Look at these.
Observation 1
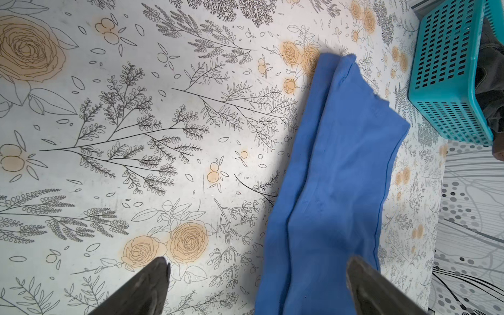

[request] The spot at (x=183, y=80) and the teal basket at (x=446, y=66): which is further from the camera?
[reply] the teal basket at (x=446, y=66)
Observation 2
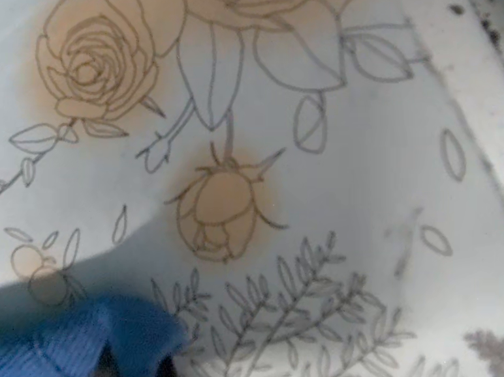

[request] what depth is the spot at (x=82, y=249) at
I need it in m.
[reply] 0.098 m
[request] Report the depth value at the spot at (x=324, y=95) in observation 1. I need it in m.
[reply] 0.249 m
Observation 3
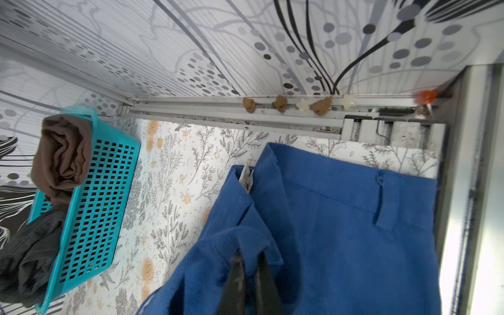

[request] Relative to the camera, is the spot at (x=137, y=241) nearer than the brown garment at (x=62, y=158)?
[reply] no
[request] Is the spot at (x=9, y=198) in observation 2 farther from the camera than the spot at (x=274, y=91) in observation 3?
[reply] no
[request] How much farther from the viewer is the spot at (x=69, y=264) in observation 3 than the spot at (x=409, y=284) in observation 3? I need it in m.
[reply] 0.178 m
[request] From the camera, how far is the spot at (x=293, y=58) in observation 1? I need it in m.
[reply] 0.239 m
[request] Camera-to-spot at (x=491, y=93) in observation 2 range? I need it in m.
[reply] 0.105 m
